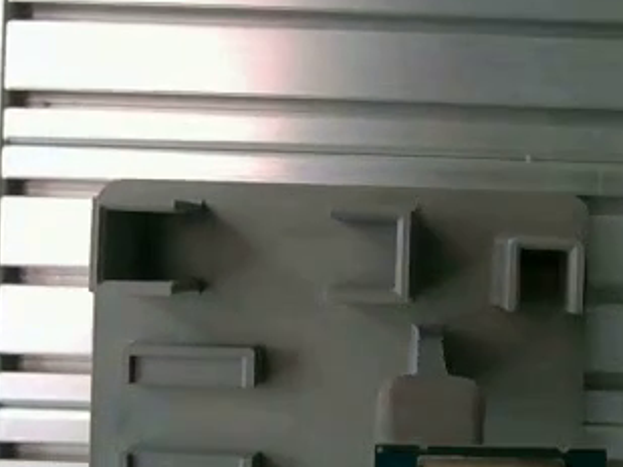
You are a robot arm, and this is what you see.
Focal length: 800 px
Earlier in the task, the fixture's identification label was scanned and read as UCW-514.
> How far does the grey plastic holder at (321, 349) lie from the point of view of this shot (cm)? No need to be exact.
36 cm
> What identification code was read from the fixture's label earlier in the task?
The identification code was UCW-514.
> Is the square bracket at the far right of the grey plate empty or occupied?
Empty
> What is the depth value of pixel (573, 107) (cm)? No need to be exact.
35 cm
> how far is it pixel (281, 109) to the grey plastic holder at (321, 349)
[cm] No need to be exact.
11 cm
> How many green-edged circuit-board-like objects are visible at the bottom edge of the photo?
There is one such object visible.
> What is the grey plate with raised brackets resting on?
A ribbed metal surface
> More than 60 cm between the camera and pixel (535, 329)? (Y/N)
N
